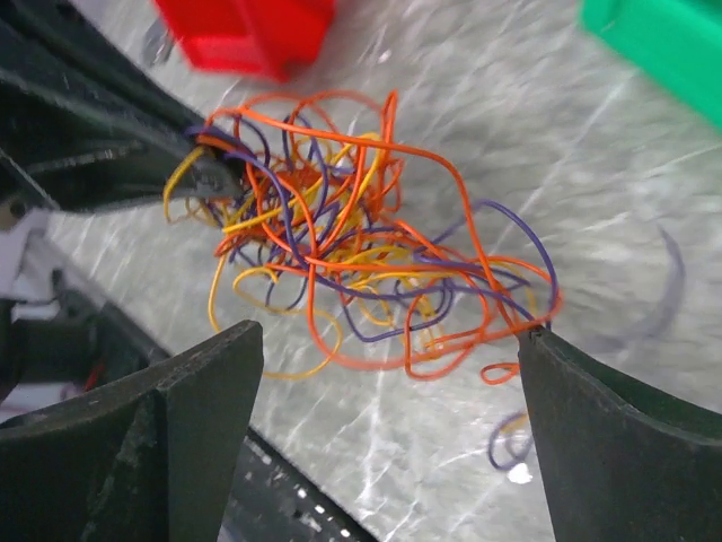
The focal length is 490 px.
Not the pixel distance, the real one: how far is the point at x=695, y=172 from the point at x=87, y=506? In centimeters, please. 21.1
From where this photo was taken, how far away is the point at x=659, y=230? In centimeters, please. 18.4
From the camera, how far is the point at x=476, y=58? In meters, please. 0.253
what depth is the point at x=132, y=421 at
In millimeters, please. 82
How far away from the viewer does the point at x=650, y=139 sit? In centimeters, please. 19.0
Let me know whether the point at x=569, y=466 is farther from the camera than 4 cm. Yep
